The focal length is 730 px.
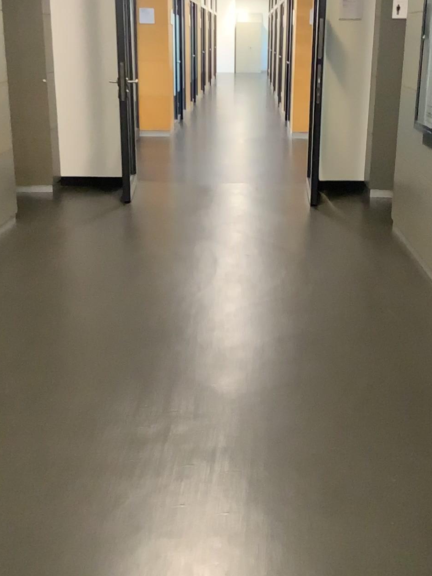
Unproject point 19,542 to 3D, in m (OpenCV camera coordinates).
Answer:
(-0.58, 0.75, 2.22)

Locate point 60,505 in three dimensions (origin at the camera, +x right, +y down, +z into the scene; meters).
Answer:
(-0.49, 0.68, 2.38)

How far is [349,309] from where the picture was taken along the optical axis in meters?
4.00

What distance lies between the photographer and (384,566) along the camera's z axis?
6.94 feet

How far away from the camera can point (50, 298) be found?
13.6 ft

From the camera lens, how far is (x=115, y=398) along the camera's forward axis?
9.98 feet

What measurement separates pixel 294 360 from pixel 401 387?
508 mm

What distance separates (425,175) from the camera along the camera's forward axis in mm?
4415

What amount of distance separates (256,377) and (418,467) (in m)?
0.86

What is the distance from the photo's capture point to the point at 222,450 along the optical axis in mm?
2681

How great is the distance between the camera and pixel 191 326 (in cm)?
377

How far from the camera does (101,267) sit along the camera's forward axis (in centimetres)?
465

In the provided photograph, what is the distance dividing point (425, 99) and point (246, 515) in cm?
300

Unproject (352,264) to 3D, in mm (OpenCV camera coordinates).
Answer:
(889, -154, 4730)

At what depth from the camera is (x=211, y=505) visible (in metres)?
2.39
